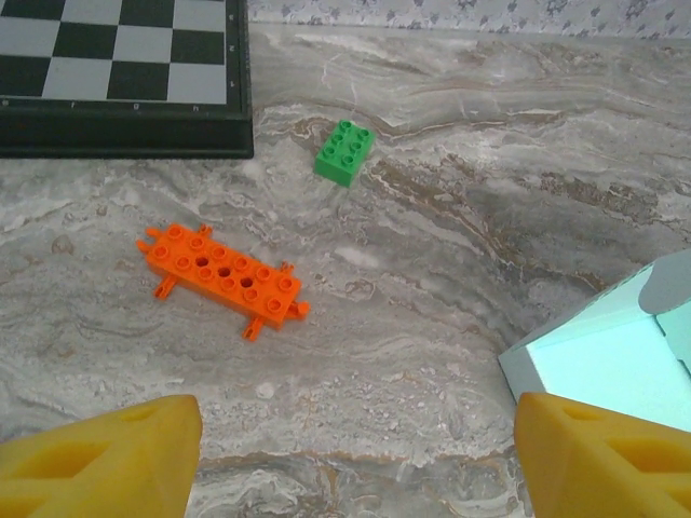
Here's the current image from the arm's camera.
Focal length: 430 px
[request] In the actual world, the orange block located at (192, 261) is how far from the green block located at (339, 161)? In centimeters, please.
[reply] It's about 13.5cm.
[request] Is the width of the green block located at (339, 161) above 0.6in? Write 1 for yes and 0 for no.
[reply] 1
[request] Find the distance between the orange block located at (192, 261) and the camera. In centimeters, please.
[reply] Estimated at 27.2cm.
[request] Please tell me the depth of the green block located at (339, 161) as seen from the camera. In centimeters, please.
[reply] Roughly 33.1cm.
